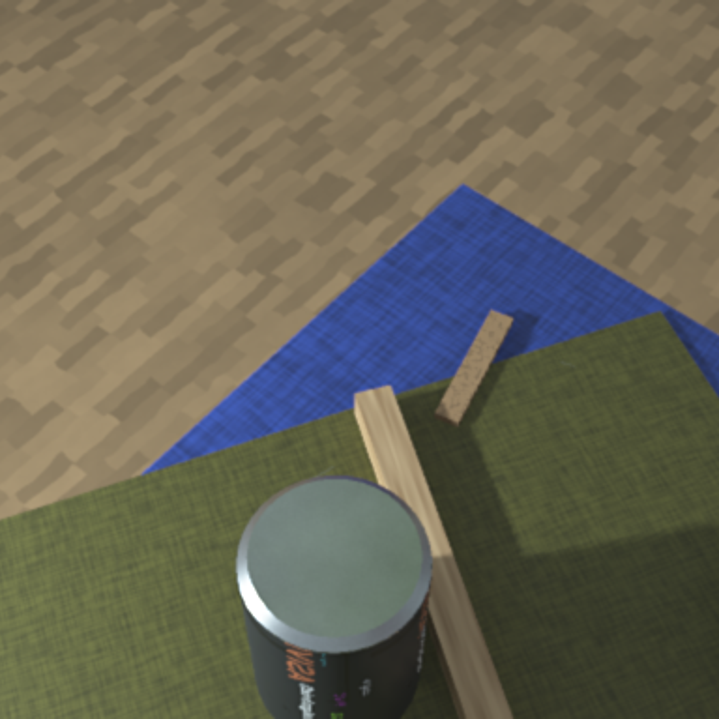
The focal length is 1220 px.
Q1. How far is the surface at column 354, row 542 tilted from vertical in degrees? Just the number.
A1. 90

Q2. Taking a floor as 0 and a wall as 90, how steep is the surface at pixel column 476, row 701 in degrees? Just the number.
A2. 0

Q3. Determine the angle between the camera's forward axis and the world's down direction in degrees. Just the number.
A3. 36

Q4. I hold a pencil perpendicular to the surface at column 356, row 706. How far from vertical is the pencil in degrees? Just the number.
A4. 90

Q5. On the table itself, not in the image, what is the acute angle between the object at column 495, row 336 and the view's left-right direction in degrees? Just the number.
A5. 64

